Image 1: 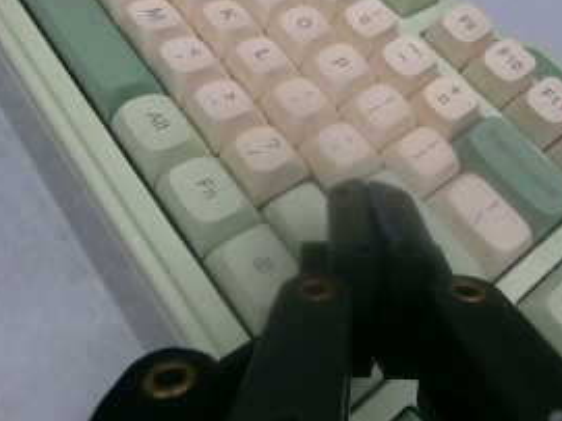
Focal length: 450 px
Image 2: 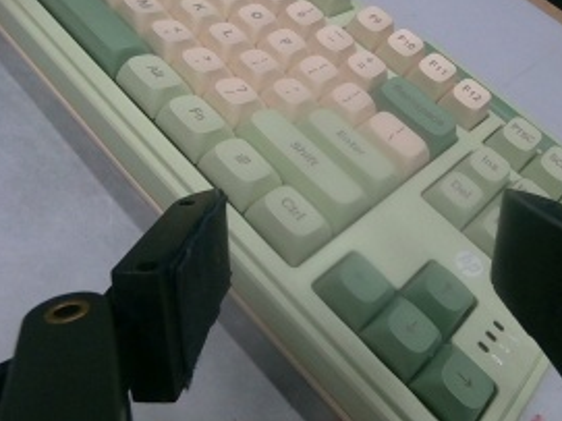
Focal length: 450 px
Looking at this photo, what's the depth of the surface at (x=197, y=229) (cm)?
The surface at (x=197, y=229) lies at roughly 8.2 cm from the camera.
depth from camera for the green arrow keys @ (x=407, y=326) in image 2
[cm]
The z-distance from the camera to the green arrow keys @ (x=407, y=326) in image 2 is 12.2 cm.
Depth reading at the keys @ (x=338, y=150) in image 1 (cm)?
The z-distance from the camera to the keys @ (x=338, y=150) in image 1 is 11.9 cm.
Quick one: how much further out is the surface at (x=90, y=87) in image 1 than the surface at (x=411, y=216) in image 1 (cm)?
From the camera, the surface at (x=90, y=87) in image 1 is more distant than the surface at (x=411, y=216) in image 1 by 4.2 cm.
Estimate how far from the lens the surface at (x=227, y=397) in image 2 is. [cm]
The depth of the surface at (x=227, y=397) in image 2 is 12.9 cm.
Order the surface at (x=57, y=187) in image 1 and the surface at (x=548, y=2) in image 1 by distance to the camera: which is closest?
In the comparison between the surface at (x=57, y=187) in image 1 and the surface at (x=548, y=2) in image 1, the closer to the camera is the surface at (x=57, y=187) in image 1.
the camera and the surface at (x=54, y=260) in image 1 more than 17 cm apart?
no
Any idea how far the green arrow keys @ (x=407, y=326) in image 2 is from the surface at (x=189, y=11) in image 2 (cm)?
Measured point to point, the green arrow keys @ (x=407, y=326) in image 2 and the surface at (x=189, y=11) in image 2 are 14.6 cm apart.
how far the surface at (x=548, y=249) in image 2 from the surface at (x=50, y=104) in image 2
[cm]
The 3D distance between the surface at (x=548, y=249) in image 2 and the surface at (x=50, y=104) in image 2 comes to 17.5 cm.
